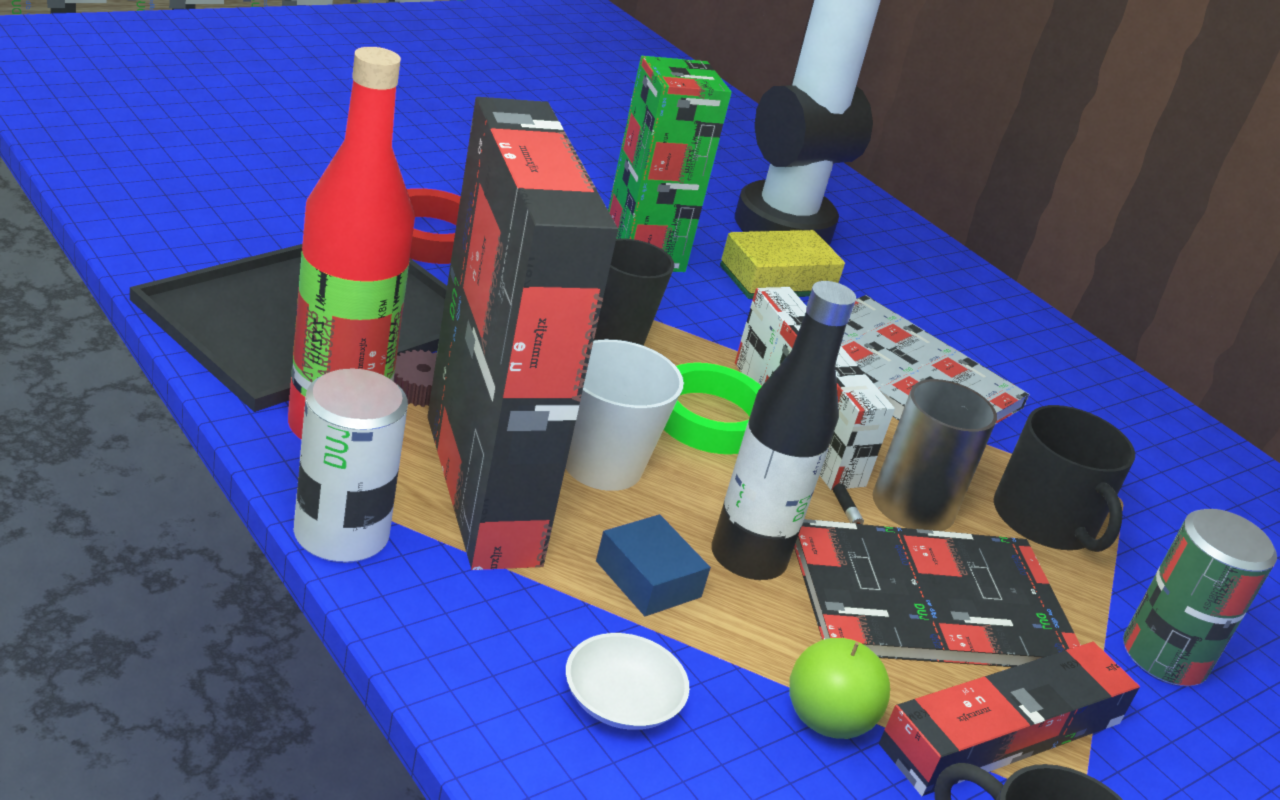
1. Is the bowl more than 130 millimeters wide, edge to edge?
No.
2. Tell me the width of the mug at pixel <933, 454> in the real world.
69 millimeters.
3. How wide is the can at pixel <1199, 596>, so I know how far to open the claw?
65 millimeters.
4. Give the true size of the mug at pixel <933, 454> along its longest axis.
122 millimeters.
